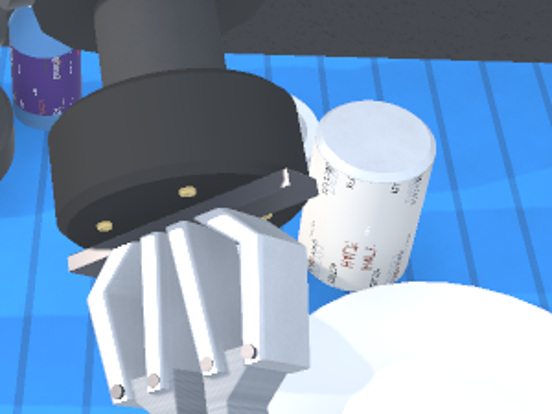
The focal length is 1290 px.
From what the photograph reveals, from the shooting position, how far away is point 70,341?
32.41 inches

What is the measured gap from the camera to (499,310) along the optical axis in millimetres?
863

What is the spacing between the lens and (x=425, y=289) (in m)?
0.87

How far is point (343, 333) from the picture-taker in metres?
0.84

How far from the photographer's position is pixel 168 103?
0.38 m

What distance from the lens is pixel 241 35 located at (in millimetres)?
2415
